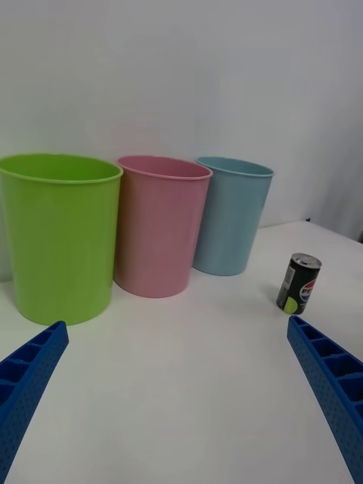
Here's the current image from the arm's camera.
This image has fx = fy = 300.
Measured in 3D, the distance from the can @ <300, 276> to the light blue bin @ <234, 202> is 180 mm.
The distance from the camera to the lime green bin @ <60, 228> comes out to 373 mm.
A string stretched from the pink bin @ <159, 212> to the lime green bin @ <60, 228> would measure 150 mm.
